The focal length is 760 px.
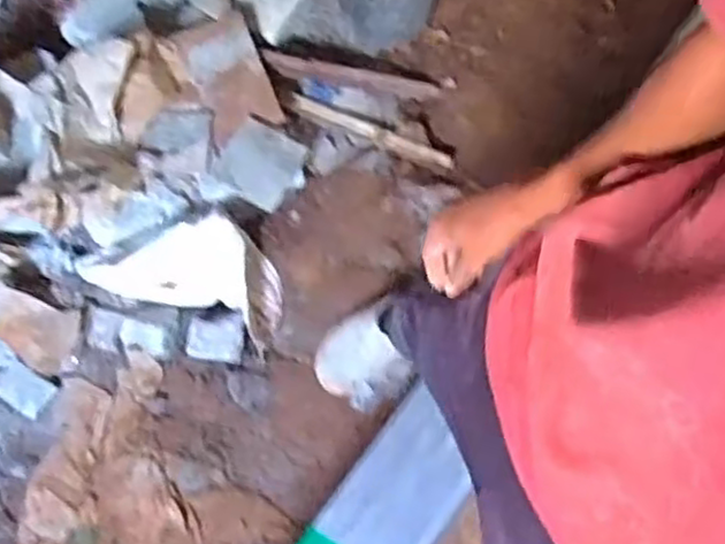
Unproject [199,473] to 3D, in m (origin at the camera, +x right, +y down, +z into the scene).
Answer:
(-0.295, 0.364, 1.331)

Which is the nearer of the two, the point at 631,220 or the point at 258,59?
the point at 631,220

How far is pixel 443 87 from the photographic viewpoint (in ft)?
5.371

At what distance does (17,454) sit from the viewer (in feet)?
4.319

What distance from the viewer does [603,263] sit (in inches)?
18.98

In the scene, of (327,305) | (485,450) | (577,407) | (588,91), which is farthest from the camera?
(588,91)

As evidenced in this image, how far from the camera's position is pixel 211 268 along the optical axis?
4.605 ft

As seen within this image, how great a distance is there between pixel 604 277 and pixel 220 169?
1.104 m

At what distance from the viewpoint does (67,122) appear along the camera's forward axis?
1.358m

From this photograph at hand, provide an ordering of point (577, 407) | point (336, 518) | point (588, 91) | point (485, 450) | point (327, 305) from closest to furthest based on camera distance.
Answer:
point (577, 407), point (485, 450), point (336, 518), point (327, 305), point (588, 91)

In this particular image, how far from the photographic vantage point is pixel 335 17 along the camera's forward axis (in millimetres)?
1664

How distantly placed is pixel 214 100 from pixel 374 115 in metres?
0.331

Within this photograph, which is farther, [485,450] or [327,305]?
[327,305]

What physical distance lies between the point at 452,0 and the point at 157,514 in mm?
1219

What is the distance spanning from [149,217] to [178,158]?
0.433 feet

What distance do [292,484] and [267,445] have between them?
0.273 feet

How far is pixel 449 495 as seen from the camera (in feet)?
3.933

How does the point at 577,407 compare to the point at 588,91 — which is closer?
the point at 577,407

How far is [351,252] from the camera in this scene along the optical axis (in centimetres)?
151.9

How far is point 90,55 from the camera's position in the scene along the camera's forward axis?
1.412 m

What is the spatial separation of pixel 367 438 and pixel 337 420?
0.064 metres

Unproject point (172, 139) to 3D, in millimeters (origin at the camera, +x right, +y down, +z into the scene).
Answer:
(-374, -258, 1452)

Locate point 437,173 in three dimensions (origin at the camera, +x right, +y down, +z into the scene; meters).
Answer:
(0.144, -0.196, 1.550)
